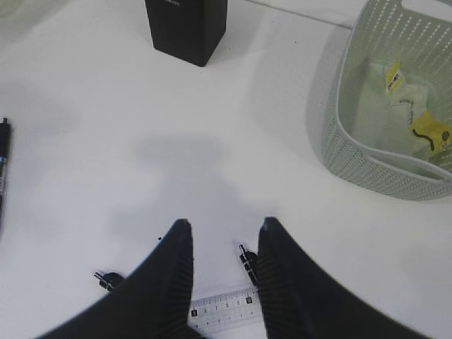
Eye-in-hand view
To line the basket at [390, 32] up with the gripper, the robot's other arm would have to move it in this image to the left.
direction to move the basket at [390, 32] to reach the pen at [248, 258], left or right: left
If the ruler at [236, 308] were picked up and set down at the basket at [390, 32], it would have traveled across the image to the right.
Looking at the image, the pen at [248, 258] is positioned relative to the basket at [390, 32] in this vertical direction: down.
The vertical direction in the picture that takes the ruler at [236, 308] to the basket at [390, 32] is up.
